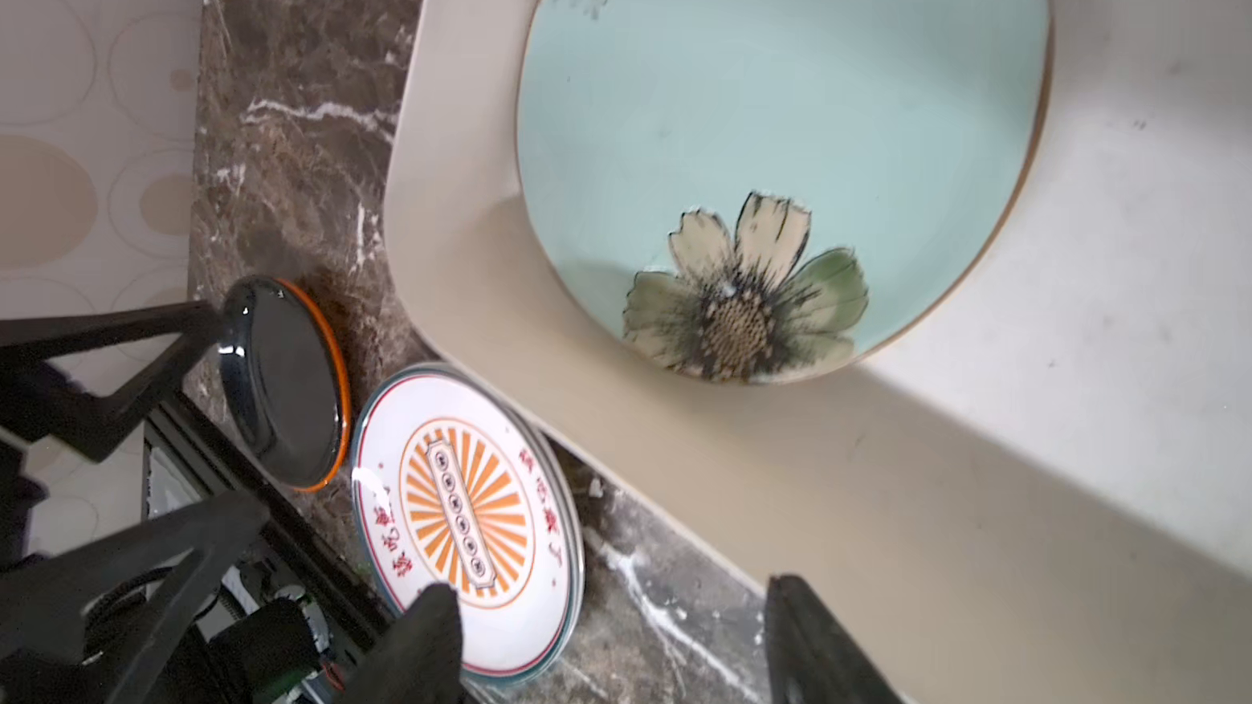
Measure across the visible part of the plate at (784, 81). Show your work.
Actual size ≈ 19.9 cm
Opposite edges: (519, 102), (1042, 102)
Size in pixels = 1042 - 519 = 523 px
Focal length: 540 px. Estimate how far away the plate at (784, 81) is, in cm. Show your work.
Depth = focal length × actual size / size in pixels = 540 × 19.9 / 523 = 20.5 cm
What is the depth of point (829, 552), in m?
0.193
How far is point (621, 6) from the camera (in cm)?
23.6
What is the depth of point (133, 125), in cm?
47.2
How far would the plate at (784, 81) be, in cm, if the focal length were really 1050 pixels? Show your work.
Depth = focal length × actual size / size in pixels = 1050 × 19.9 / 523 = 40.0 cm
